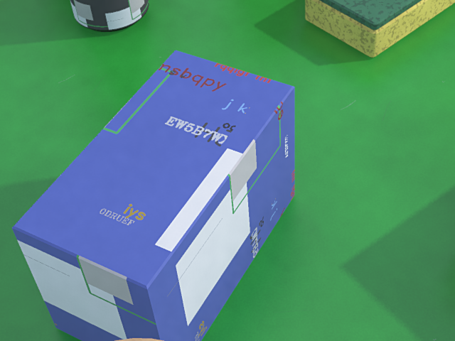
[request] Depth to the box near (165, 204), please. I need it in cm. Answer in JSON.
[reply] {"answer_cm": 30.7}
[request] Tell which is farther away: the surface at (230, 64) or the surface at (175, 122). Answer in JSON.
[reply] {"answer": "surface at (230, 64)"}
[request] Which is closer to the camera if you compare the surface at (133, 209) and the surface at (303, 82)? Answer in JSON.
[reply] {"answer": "surface at (133, 209)"}
